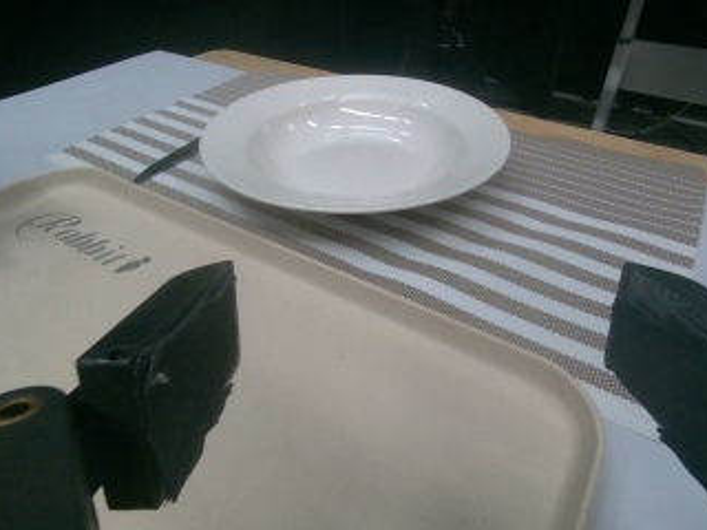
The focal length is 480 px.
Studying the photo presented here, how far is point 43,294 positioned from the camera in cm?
26.4

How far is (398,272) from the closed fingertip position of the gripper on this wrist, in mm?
161

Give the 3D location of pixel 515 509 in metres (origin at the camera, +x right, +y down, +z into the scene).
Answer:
(0.059, 0.088, 0.169)

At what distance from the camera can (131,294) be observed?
26.2 centimetres

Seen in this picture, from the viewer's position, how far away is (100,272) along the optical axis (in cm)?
27.7

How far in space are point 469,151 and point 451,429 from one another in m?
0.201

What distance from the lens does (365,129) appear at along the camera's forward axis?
0.393 meters

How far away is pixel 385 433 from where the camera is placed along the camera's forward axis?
195 millimetres

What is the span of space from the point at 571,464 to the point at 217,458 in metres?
0.137

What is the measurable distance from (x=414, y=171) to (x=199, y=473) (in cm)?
23.8

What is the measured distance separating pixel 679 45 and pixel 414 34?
85.2 centimetres

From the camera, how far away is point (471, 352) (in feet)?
0.724

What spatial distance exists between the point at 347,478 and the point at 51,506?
149 mm

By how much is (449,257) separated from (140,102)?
361 mm

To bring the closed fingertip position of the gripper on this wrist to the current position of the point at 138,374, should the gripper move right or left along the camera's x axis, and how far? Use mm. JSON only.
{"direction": "left", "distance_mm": 41}

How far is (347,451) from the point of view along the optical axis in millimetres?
189

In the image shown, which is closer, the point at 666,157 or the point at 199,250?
the point at 199,250

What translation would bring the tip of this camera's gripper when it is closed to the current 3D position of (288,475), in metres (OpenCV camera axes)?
(-0.038, 0.074, 0.071)

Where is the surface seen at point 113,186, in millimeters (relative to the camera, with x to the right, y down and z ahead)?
(-165, -54, 337)

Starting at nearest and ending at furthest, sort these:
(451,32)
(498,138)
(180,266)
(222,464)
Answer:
(222,464) → (180,266) → (498,138) → (451,32)

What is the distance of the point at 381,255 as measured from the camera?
11.20 inches

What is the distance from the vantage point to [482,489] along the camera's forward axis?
175mm

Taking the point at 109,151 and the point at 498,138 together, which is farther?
the point at 109,151

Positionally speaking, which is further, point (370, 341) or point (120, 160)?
point (120, 160)

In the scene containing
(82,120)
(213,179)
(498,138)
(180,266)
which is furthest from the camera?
(82,120)

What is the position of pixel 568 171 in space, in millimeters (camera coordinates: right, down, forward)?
(163, -71, 356)

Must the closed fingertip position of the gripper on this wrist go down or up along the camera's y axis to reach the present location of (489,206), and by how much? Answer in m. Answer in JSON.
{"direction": "up", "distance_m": 0.046}
